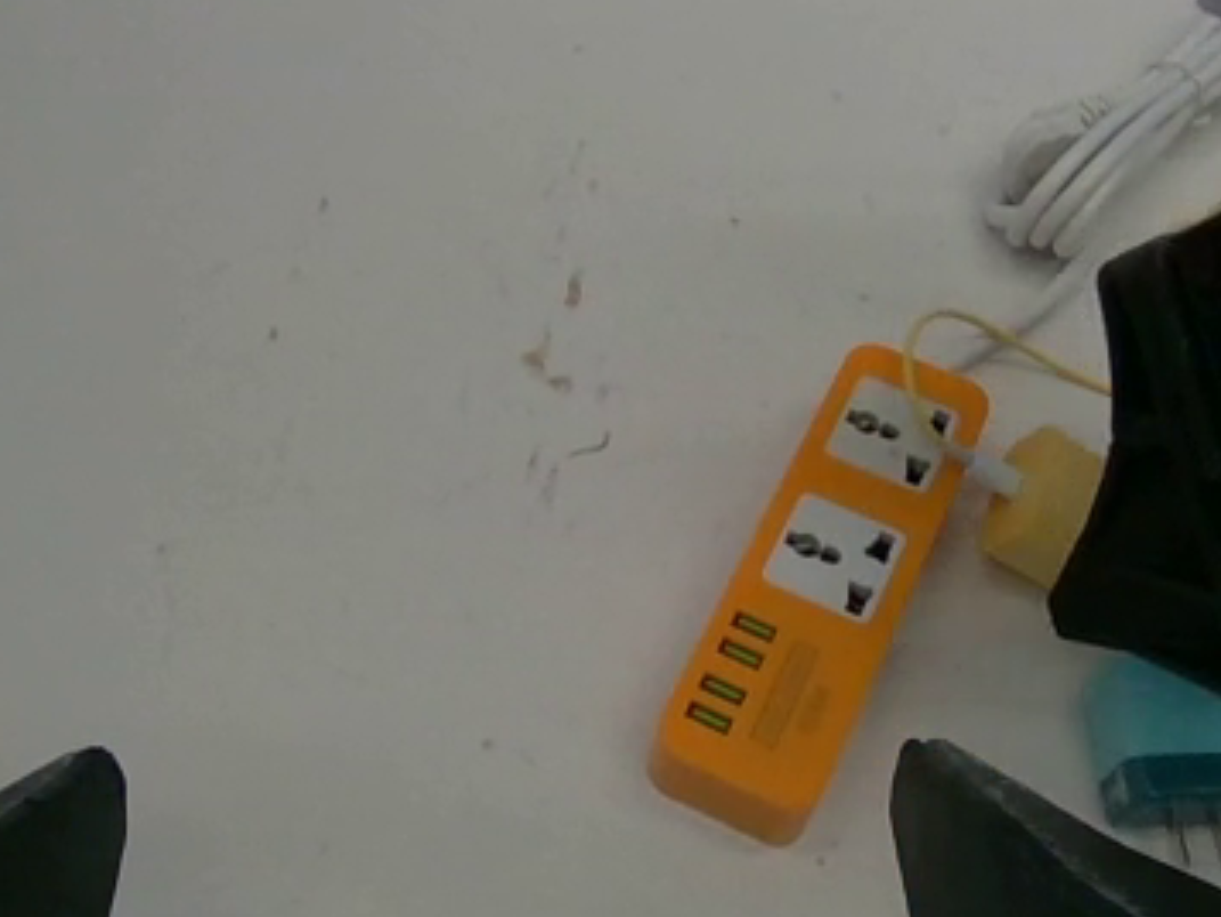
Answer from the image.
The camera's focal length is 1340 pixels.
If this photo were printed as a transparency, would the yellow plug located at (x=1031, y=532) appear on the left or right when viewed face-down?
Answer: Left.
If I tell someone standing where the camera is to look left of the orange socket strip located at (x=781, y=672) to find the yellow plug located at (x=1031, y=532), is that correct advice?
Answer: No.
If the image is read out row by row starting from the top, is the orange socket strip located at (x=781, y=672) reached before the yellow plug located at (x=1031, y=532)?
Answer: No.
